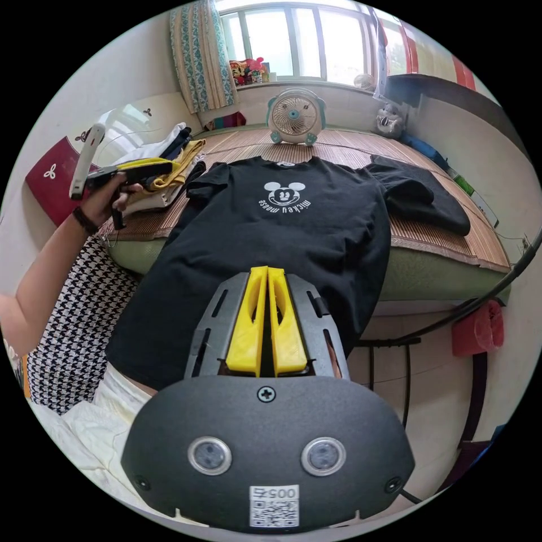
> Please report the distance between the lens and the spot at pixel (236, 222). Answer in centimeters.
38.9 cm, roughly.
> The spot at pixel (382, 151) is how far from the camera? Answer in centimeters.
Around 67.7 cm.
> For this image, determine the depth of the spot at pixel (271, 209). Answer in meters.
Depth: 0.402 m.
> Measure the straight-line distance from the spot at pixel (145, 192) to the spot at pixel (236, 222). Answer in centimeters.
That's roughly 31.6 cm.
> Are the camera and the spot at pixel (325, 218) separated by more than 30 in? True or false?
false
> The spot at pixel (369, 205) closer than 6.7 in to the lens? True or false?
false
